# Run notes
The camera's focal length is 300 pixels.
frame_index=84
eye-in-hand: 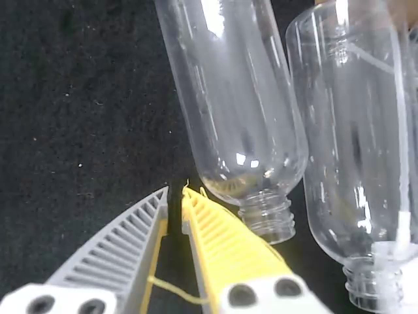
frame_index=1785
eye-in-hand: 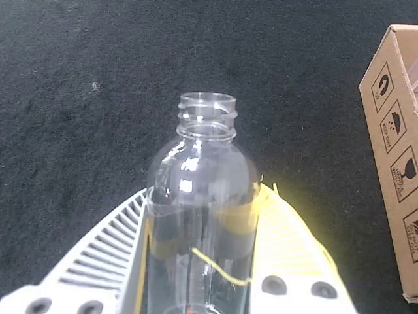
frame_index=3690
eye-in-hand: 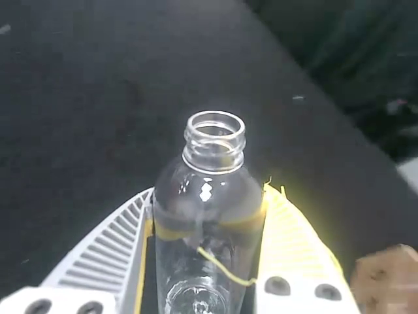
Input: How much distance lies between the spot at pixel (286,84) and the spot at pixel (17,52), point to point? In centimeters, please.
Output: Somewhere around 32.3 cm.
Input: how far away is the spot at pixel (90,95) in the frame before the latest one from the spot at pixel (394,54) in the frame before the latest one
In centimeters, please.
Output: Around 21.9 cm, point to point.
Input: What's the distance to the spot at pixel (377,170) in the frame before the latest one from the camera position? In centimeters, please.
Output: It's 19.2 cm away.
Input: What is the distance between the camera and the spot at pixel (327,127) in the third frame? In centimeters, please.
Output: 40.4 cm from the camera.
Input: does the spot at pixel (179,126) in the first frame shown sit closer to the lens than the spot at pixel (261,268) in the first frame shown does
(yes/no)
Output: No
